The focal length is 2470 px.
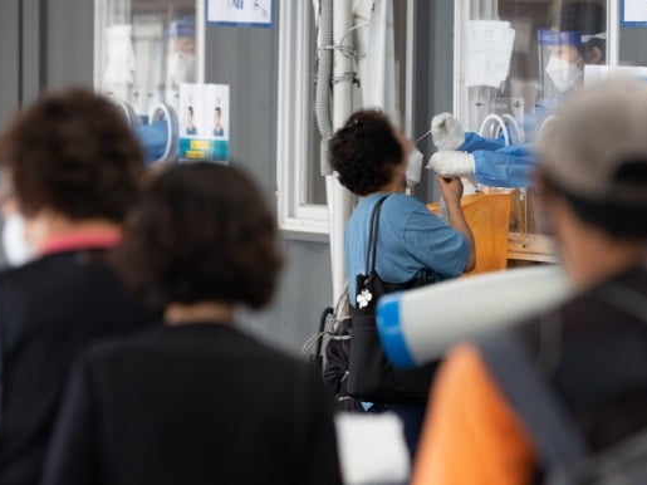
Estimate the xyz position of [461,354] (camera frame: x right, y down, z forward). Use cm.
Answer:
(17, 14, 312)

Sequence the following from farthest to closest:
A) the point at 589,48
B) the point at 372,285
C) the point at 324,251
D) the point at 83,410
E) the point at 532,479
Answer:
the point at 324,251, the point at 589,48, the point at 372,285, the point at 83,410, the point at 532,479

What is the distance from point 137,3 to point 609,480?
13.2 metres

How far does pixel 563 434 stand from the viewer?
9.97 feet

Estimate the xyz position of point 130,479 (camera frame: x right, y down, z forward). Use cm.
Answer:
(-30, 37, 388)

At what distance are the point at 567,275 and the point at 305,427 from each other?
2.63 ft

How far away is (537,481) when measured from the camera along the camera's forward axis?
311 centimetres

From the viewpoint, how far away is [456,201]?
9.41 meters

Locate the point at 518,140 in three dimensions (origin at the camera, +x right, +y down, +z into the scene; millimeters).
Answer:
(861, -453, 10942)

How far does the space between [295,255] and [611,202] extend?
1028 cm

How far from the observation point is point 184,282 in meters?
3.91

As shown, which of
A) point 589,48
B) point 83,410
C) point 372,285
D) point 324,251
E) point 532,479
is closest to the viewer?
point 532,479

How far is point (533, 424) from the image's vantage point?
3.03 meters

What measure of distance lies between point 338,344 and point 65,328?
197 inches

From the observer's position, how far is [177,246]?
3.90 m

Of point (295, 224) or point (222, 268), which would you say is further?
point (295, 224)

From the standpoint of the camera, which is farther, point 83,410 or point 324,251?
point 324,251

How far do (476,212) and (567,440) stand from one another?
7352 millimetres

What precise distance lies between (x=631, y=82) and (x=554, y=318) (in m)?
0.35

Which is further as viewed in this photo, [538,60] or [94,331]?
[538,60]

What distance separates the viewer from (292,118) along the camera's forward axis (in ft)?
44.6

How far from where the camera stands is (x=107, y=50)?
54.0 ft

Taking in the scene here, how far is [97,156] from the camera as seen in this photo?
444 cm
